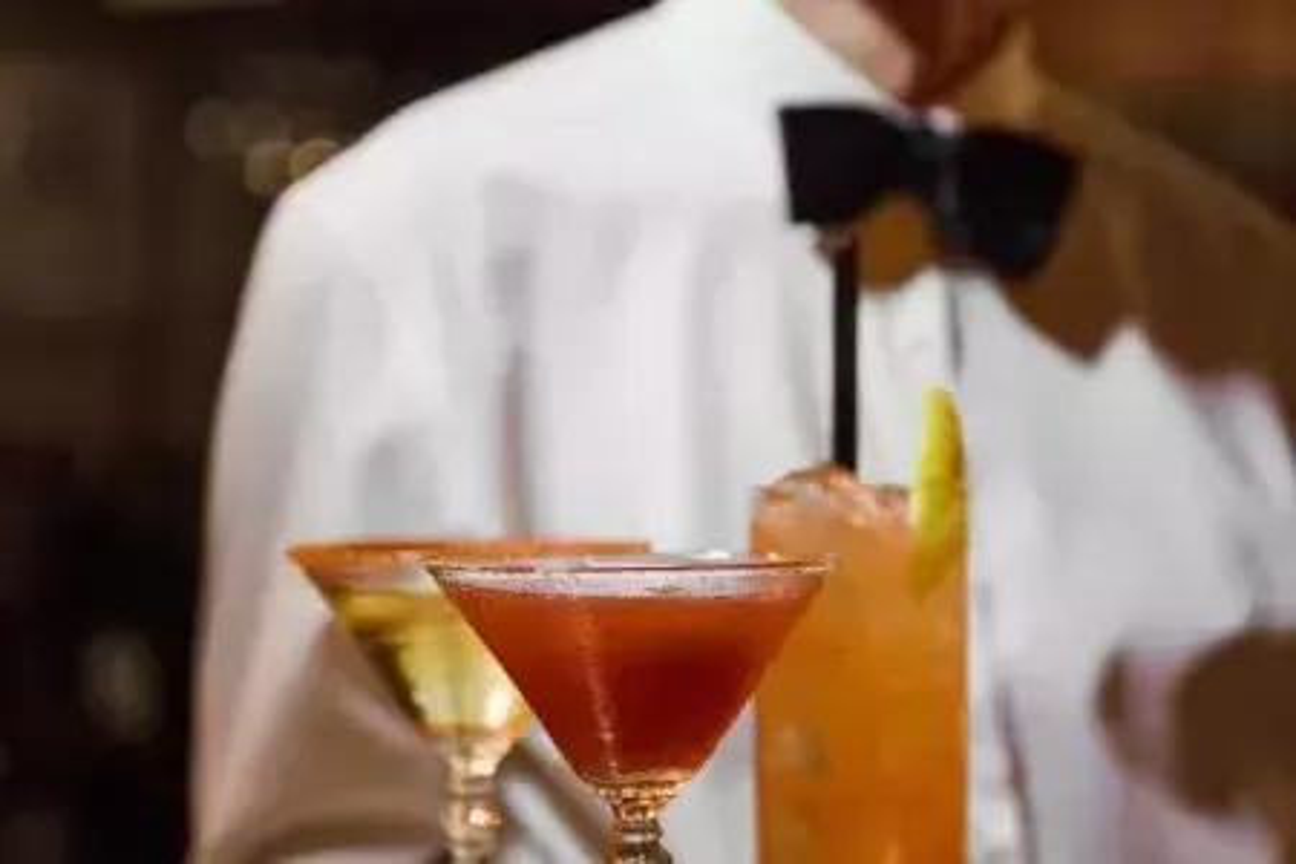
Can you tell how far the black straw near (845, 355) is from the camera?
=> 1213 mm
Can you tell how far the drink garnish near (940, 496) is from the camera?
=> 1176 mm
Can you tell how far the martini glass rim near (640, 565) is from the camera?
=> 1084 mm
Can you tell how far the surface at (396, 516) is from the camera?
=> 1300 mm
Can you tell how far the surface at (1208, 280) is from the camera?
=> 1416 mm
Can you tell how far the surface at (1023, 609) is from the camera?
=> 1349 mm
